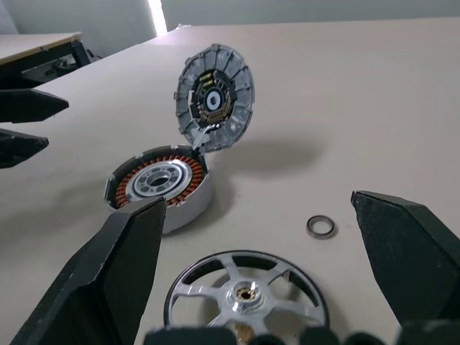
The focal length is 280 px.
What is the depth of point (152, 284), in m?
0.086
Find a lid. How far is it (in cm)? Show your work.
Location: (214, 93)
Endpoints: (208, 47), (221, 149)
Size in the image = √((221 - 208)² + (149 - 47)²) = 103 px
Actual size ≈ 8.7 cm
Depth = focal length × actual size / size in the image = 280 × 8.7 / 103 = 23.7 cm
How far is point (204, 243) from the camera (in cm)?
21.0
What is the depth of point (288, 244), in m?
0.196
